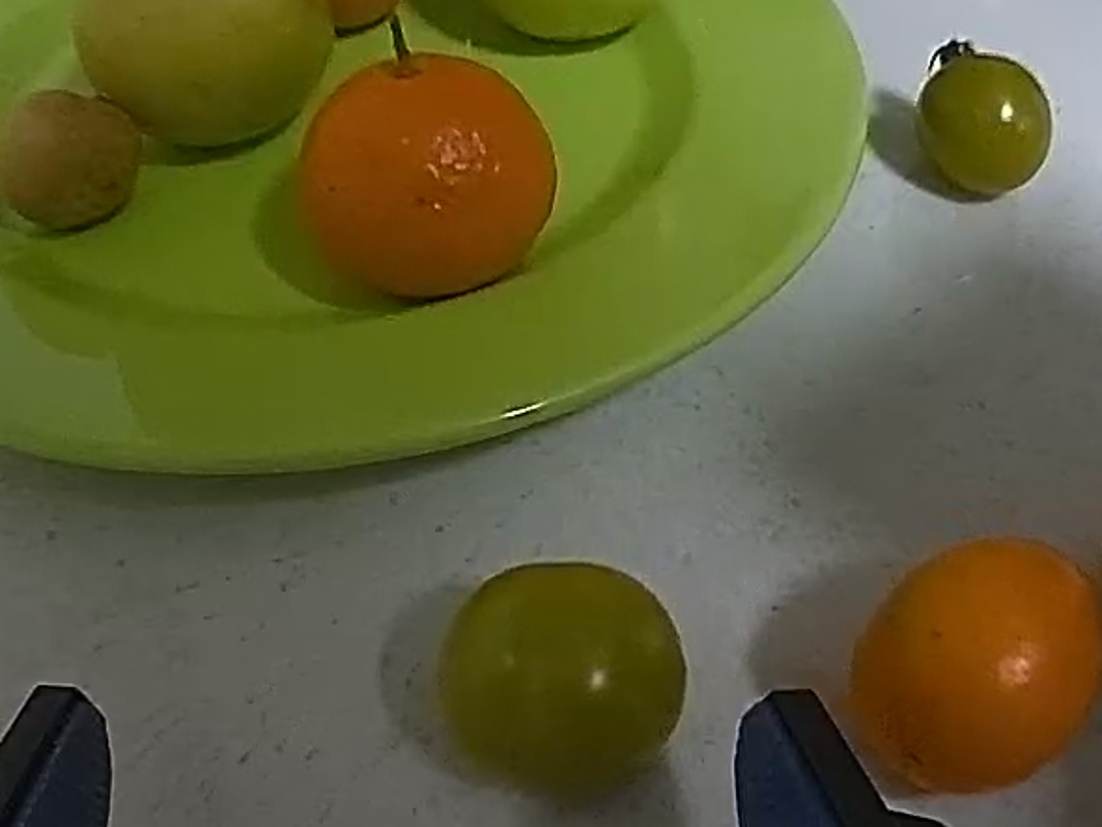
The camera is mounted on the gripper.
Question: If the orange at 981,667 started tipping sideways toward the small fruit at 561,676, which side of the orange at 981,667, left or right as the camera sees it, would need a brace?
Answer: left

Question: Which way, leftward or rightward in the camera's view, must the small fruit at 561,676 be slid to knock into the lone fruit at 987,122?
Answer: rightward

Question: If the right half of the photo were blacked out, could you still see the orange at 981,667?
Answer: no

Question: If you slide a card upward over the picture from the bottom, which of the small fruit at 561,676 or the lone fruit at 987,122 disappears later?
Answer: the lone fruit

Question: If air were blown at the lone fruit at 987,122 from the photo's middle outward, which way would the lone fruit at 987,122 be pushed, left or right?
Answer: right

